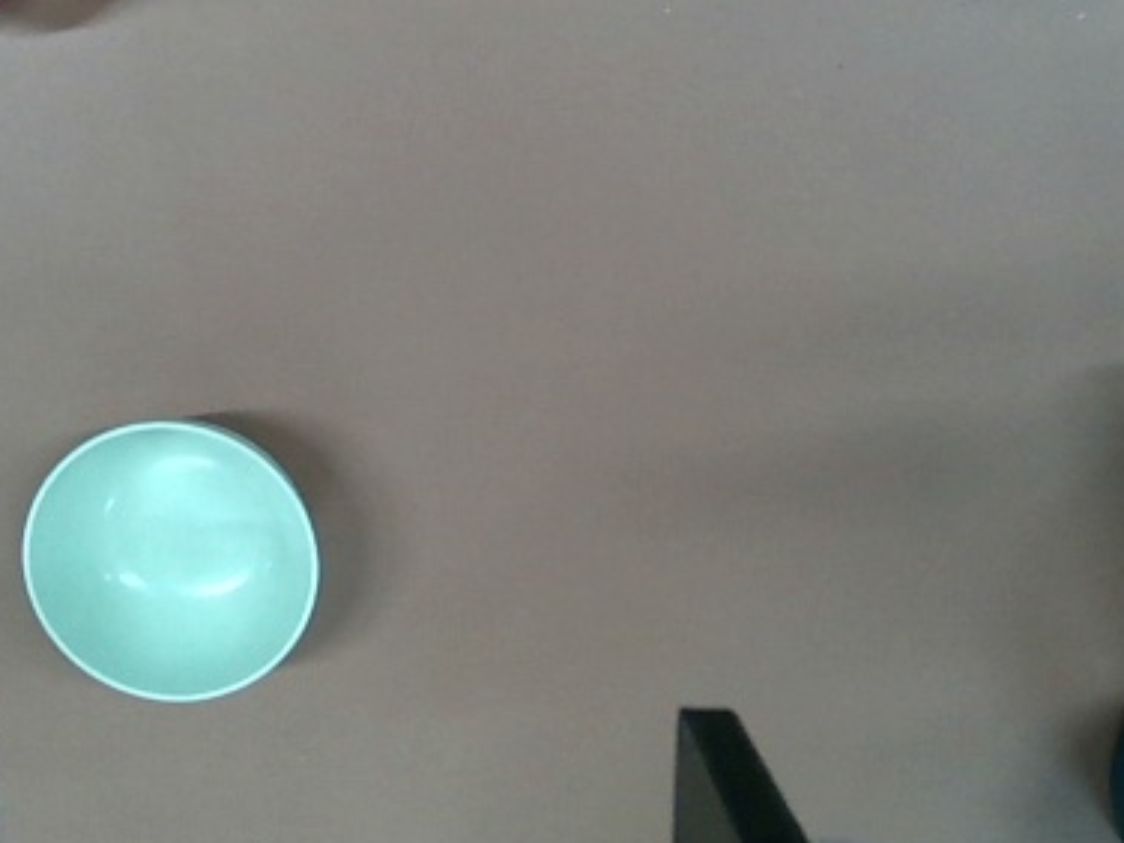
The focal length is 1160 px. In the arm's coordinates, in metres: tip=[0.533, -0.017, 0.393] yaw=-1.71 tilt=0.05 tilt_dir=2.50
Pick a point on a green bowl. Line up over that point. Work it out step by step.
Green bowl: pixel (171, 569)
Going straight down, the gripper lands at: (412, 302)
Offset right in the picture ~ -0.123 m
Offset up in the picture ~ -0.133 m
Picture right, in the arm's axes = (cos(yaw), sin(yaw)) = (cos(-1.71), sin(-1.71)) = (-0.139, -0.990)
Picture up, in the arm's axes = (-sin(yaw), cos(yaw)) = (0.990, -0.139)
Move = offset right * picture right + offset up * picture up = -0.123 * (-0.139, -0.990) + (-0.133) * (0.990, -0.139) = (-0.115, 0.140) m
Target = tip + move = (0.533, -0.017) + (-0.115, 0.140) = (0.418, 0.123) m
Distance to move = sqrt((-0.115)**2 + 0.140**2) = 0.181 m
Already lined up (within 0.02 m)? 0.181 >= 0.02, so no
